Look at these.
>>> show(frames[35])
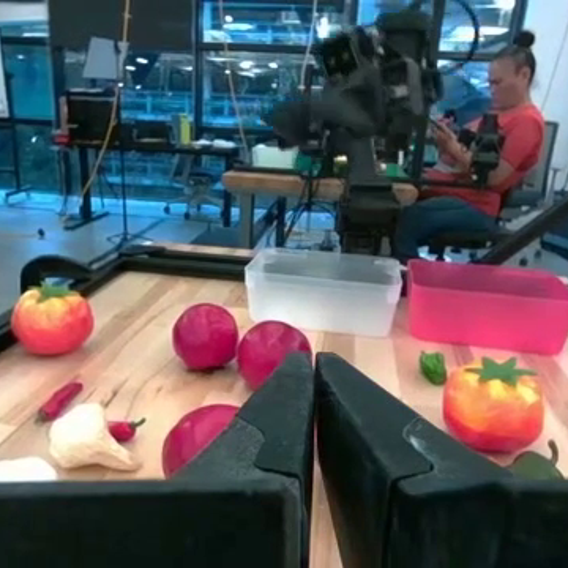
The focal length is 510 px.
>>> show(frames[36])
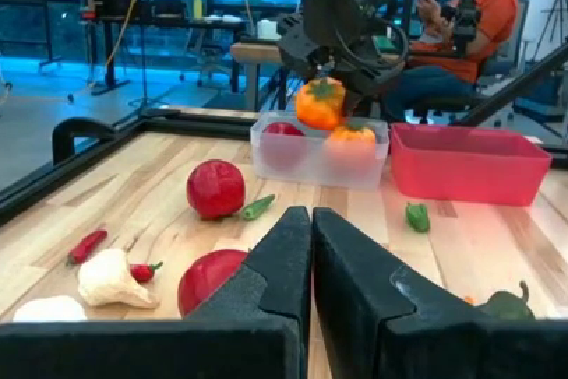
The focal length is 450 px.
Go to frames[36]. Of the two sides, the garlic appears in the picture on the left.
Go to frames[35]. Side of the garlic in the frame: left.
